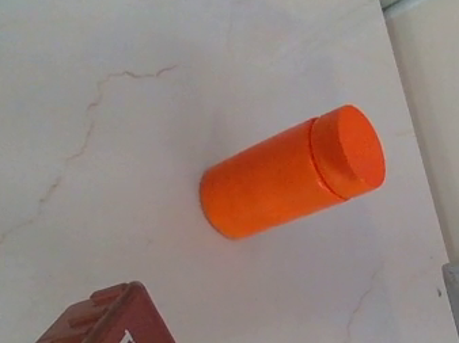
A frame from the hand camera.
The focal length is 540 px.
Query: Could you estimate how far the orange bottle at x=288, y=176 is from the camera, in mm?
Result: 304 millimeters
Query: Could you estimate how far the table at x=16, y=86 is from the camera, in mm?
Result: 262 millimeters
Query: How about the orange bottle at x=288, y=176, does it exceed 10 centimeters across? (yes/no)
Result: No
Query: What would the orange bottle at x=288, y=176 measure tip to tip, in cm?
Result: 11.8 centimeters
